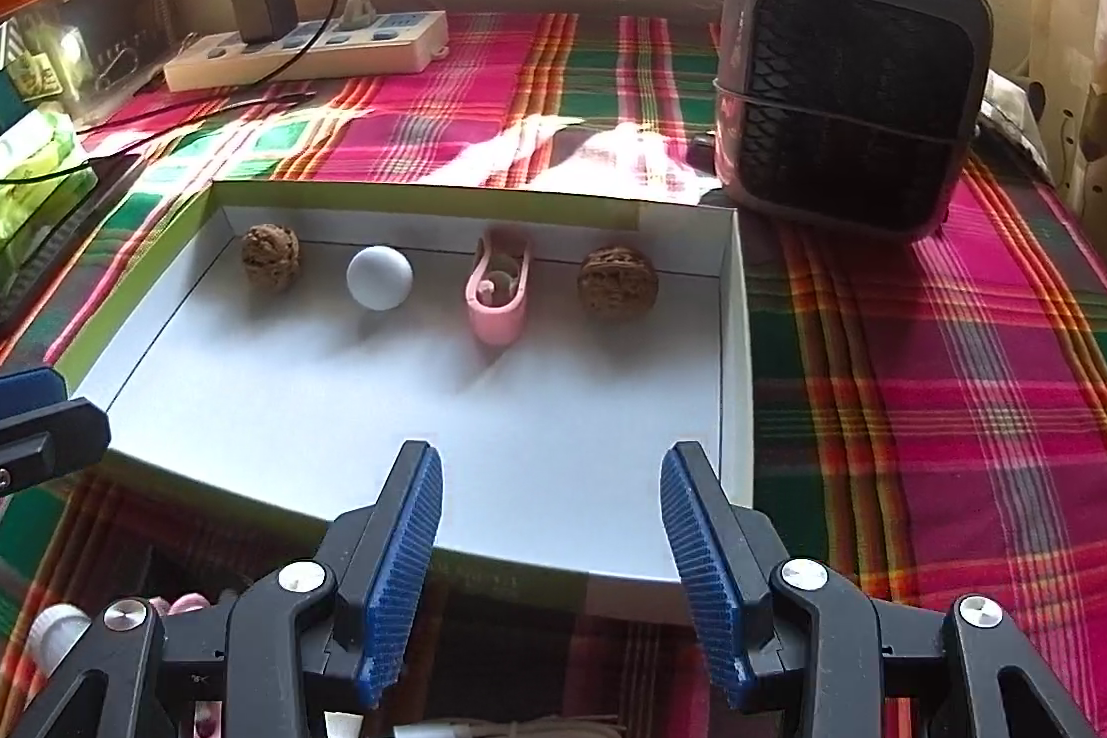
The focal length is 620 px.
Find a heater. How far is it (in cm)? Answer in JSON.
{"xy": [849, 93], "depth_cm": 21.5}
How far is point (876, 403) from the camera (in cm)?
20.0
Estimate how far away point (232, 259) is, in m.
0.272
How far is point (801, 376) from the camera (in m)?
0.212
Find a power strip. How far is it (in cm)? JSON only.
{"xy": [310, 48], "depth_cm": 41.9}
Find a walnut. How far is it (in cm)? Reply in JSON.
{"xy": [270, 255], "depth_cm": 23.6}
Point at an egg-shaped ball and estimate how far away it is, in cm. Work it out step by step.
Position in the image: (380, 278)
Endpoints: (380, 245), (380, 312)
Apparent span = 312 - 245 = 67 px
Physical span ≈ 2.6 cm
Distance from the camera = focal length × physical span / apparent span = 620 × 2.6 / 67 = 24.1 cm
